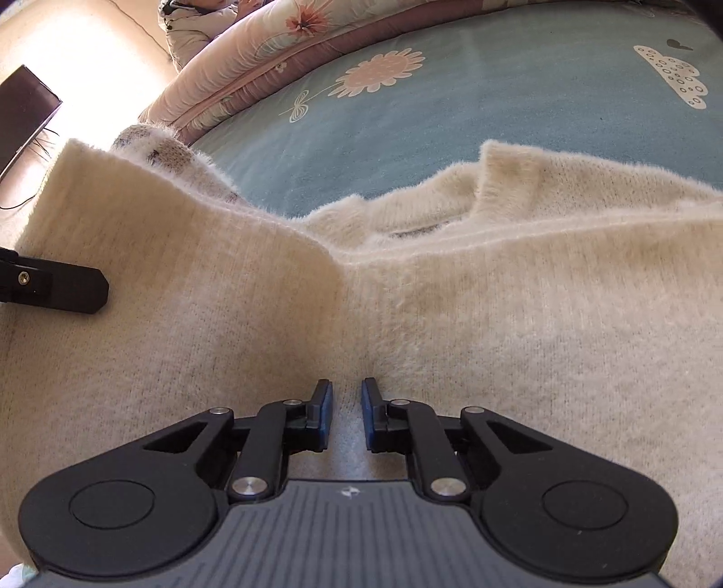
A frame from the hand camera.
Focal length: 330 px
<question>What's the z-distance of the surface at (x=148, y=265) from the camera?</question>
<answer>11.9 cm.</answer>
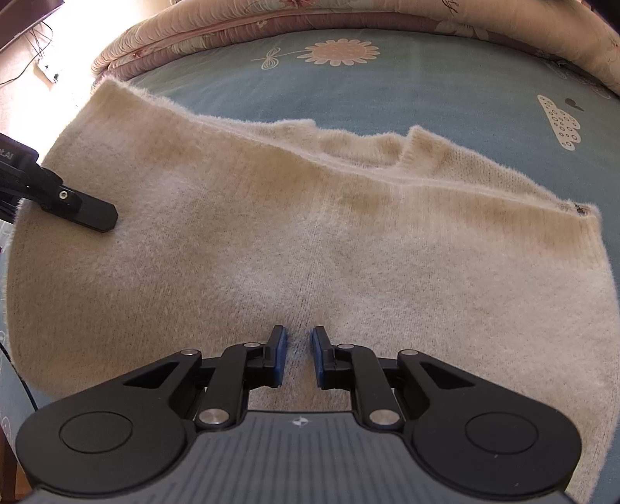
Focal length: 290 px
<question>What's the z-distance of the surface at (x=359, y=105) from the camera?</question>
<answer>31.3 cm.</answer>
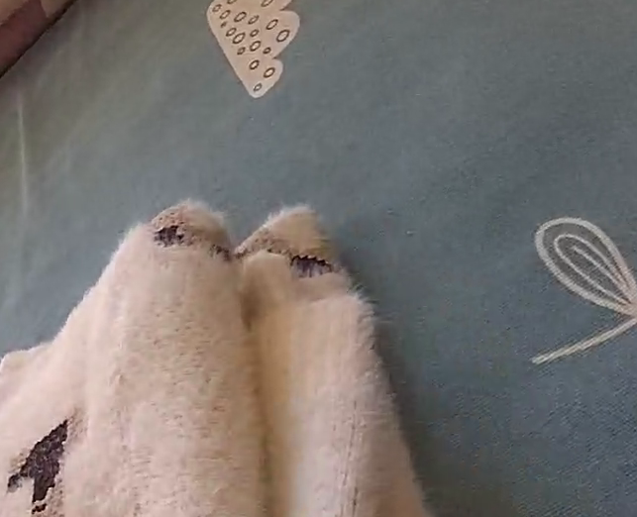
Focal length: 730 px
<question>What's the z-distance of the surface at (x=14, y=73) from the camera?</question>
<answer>70.2 cm.</answer>
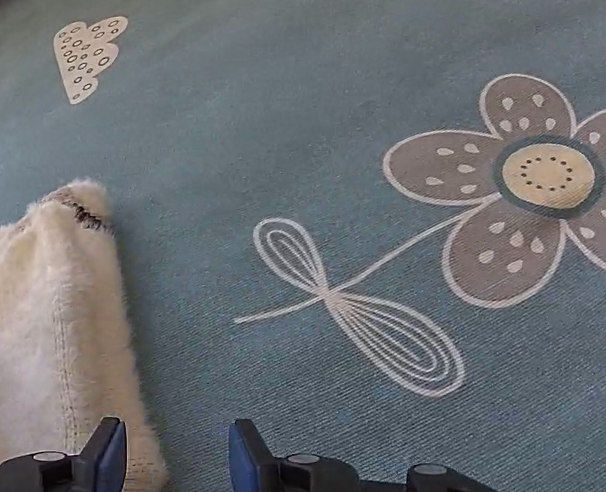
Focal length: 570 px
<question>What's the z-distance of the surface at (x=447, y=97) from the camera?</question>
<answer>30.9 cm.</answer>
